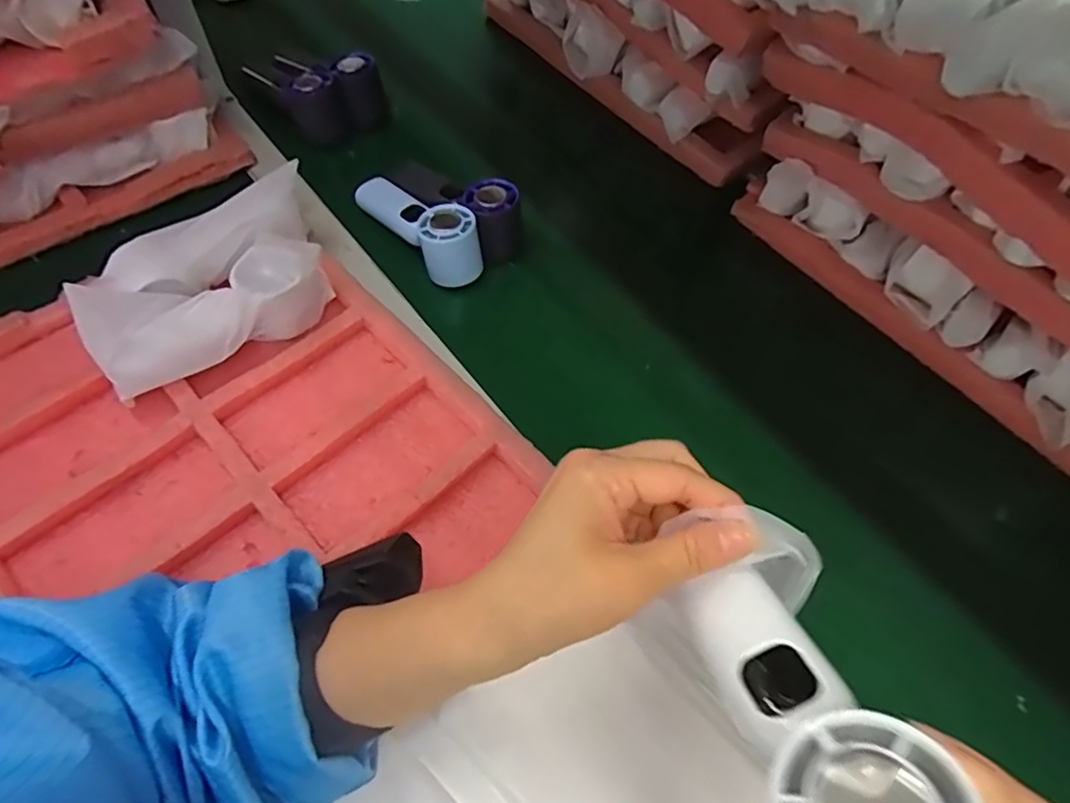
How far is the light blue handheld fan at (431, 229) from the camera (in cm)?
58.4
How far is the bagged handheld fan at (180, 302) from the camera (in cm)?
48.3
